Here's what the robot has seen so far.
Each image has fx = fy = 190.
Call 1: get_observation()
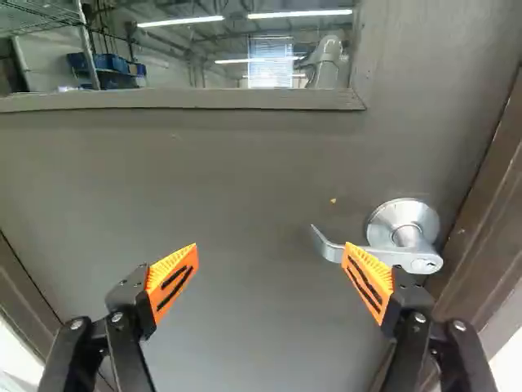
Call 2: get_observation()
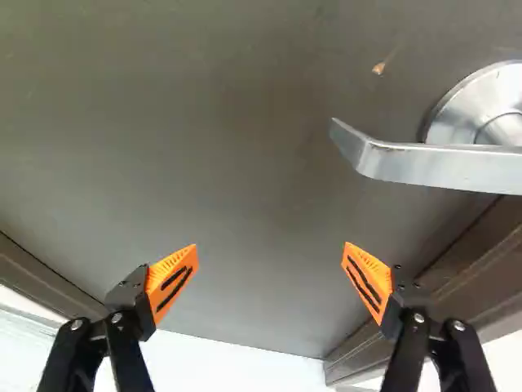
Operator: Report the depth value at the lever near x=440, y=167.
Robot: Roughly 108 mm.
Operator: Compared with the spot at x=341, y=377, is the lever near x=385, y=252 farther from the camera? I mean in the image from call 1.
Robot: No.
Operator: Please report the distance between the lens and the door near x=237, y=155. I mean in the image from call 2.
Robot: Roughly 201 mm.
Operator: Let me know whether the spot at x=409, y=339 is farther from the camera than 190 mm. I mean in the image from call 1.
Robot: No.
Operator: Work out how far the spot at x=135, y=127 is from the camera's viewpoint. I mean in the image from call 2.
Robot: Roughly 199 mm.
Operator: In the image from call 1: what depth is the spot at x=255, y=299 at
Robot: Roughly 366 mm.
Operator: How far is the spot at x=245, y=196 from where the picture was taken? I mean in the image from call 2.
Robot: Roughly 236 mm.
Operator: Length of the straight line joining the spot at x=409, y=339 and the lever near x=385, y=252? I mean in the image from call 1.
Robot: Roughly 125 mm.
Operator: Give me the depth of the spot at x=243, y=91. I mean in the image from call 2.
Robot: Roughly 160 mm.
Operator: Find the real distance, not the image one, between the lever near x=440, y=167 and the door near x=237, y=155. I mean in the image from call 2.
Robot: Roughly 162 mm.
